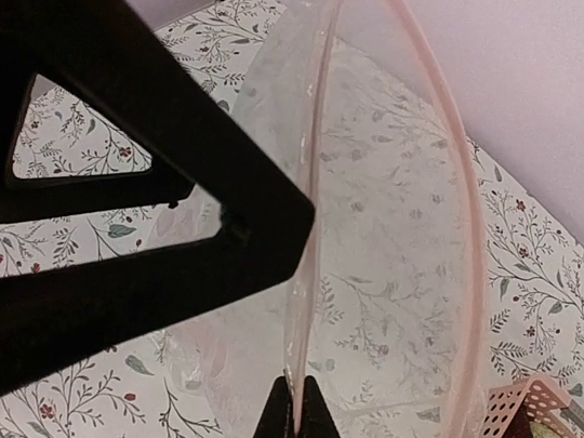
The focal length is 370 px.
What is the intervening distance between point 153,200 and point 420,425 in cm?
35.2

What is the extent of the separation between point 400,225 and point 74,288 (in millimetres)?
400

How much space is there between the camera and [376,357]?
1.156ft

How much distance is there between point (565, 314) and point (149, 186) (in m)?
0.52

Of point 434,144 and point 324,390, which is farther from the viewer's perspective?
point 434,144

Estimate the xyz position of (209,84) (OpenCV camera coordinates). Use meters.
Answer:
(-0.116, -0.187, 0.484)

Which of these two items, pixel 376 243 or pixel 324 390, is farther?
pixel 376 243

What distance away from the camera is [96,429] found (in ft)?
0.92

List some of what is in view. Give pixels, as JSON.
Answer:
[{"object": "pinkish zipper", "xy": [310, 193]}]

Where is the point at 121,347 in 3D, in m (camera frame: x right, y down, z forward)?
(-0.167, 0.128, 0.323)

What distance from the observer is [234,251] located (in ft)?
0.20

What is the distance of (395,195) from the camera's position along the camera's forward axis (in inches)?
16.85

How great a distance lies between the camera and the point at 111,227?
0.38 meters

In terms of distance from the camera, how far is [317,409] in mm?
76

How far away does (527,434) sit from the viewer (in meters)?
0.26

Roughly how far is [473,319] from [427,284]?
71 mm

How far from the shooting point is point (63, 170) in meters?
0.40
